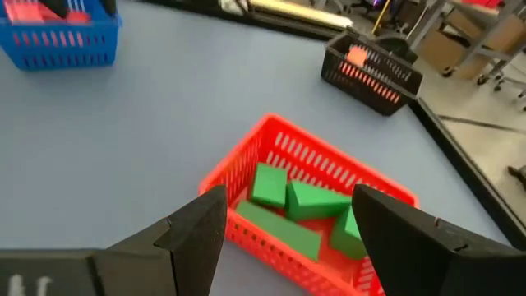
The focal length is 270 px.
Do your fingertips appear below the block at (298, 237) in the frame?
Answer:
no
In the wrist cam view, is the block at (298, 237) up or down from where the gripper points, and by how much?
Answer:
3.4 inches down
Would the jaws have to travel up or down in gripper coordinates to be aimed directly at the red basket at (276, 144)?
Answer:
down
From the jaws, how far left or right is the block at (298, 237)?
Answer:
0.7 inches to the right
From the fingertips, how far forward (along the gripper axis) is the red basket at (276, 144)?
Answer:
5.9 inches
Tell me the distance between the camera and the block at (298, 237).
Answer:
8.5 inches
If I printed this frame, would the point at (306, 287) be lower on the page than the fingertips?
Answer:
yes
